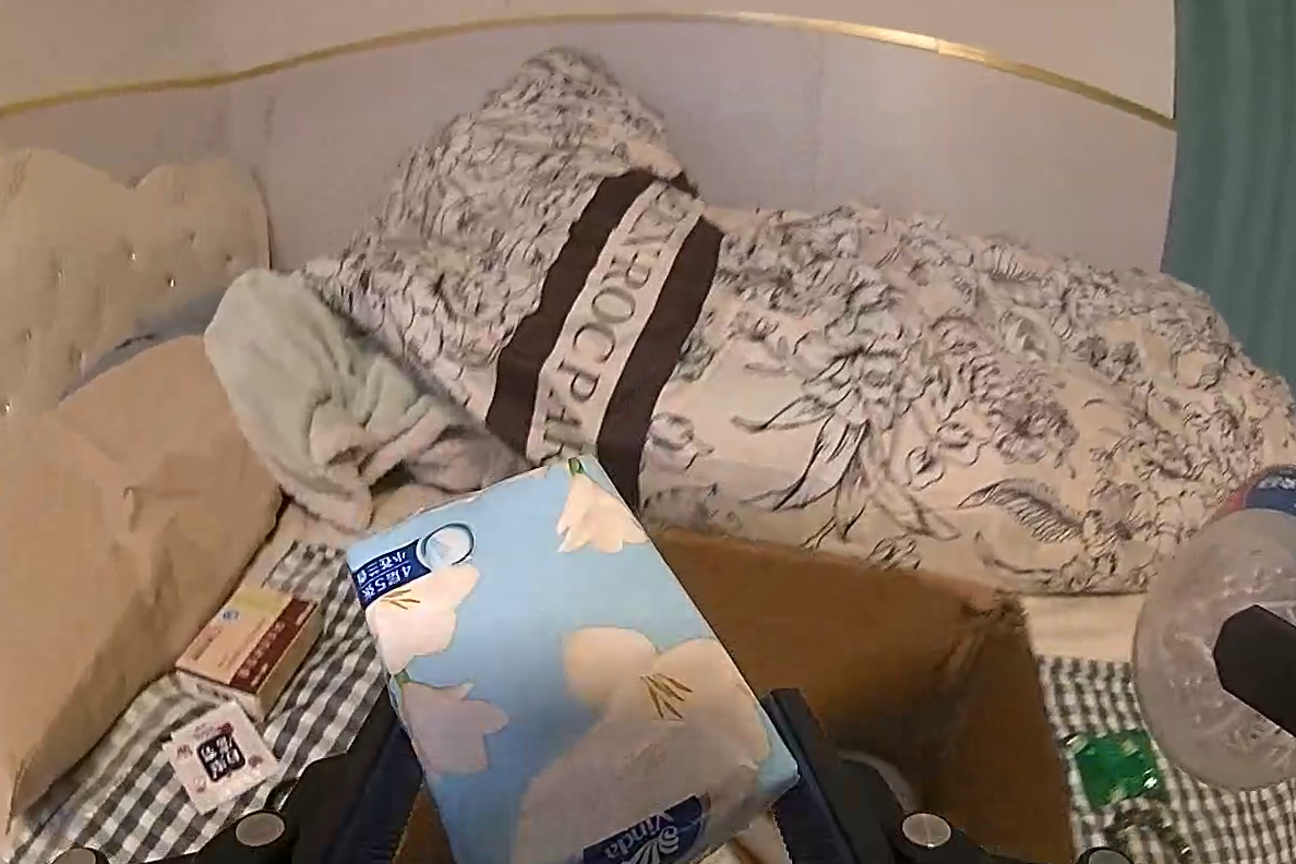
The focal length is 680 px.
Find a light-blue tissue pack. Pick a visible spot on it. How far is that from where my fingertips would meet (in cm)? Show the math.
Where the fingertips would meet: at (588, 705), depth: about 13.1 cm
Light-blue tissue pack: at (589, 738), depth: about 9.2 cm
Forward = object depth - fingertip depth = 9.2 - 13.1 = -3.9 cm
Right of the fingertips: about 0.0 cm
Down from the fingertips: about -0.5 cm
Distance = sqrt(forward^2 + right^2 + down^2) = sqrt((-3.9)^2 + 0.0^2 + (-0.5)^2) = 3.9 cm
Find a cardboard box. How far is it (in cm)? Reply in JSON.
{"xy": [916, 669], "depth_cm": 32.5}
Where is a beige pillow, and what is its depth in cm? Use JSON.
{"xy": [61, 561], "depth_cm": 38.2}
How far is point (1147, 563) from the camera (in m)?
0.468
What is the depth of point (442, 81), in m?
1.123
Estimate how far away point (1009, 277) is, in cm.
63.5
